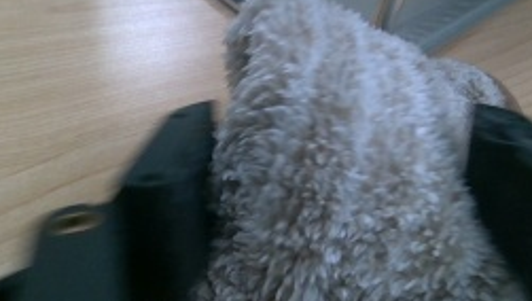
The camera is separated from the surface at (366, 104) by 9cm.
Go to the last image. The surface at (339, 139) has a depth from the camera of 9cm.
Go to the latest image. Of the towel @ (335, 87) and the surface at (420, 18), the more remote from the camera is the surface at (420, 18).
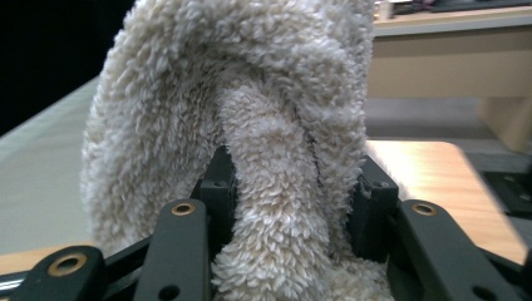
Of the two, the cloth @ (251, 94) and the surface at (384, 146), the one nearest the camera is the cloth @ (251, 94).
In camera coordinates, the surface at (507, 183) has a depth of 130cm.
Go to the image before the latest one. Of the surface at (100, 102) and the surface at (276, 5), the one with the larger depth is the surface at (100, 102).
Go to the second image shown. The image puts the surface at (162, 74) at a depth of 8cm.
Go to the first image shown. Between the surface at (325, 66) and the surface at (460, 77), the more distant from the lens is the surface at (460, 77).
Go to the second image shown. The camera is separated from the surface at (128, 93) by 8cm.
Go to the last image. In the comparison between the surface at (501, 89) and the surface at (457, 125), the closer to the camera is the surface at (501, 89).
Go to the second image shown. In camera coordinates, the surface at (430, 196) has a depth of 40cm.
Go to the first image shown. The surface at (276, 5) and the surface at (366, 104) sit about 3cm from each other.
